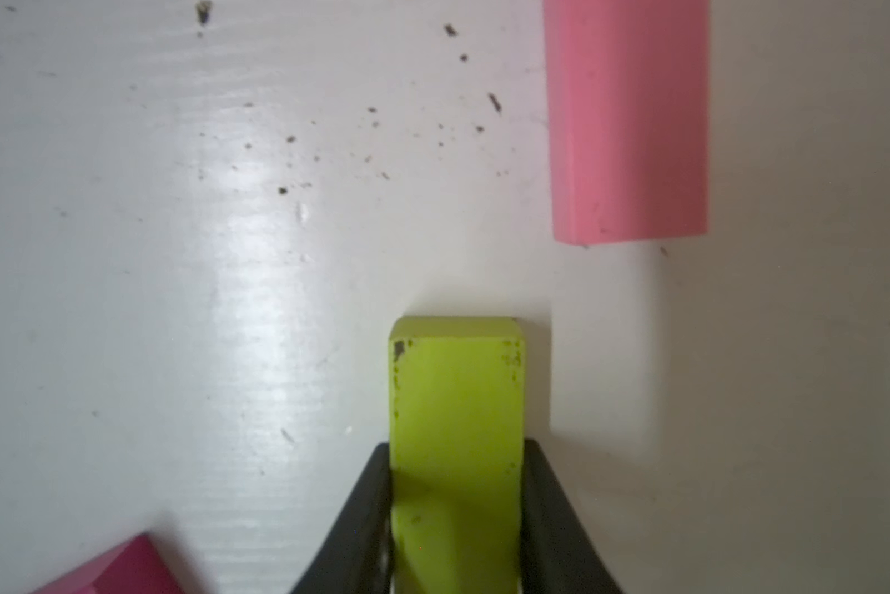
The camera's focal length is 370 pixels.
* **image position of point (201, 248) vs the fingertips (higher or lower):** higher
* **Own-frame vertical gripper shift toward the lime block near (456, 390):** up
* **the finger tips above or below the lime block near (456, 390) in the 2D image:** below
